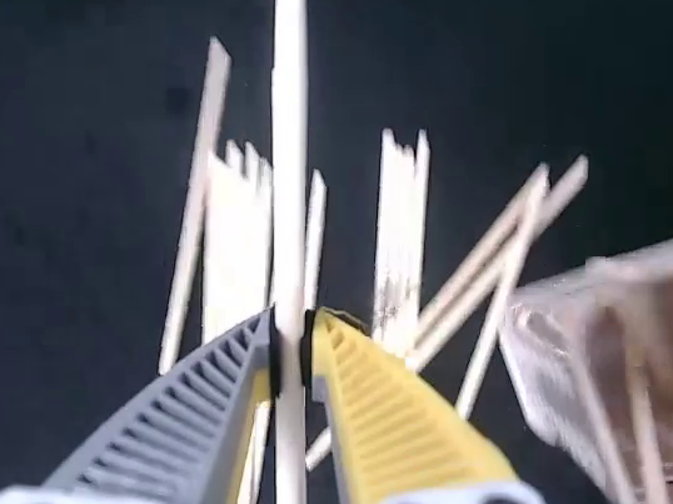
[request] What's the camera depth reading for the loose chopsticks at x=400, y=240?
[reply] about 30.9 cm
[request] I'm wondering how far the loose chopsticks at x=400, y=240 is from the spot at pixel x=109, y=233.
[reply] about 17.6 cm
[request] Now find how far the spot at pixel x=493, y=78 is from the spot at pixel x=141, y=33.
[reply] about 21.4 cm
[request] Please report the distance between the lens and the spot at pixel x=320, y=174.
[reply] about 32.3 cm
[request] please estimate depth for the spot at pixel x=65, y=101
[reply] about 35.1 cm
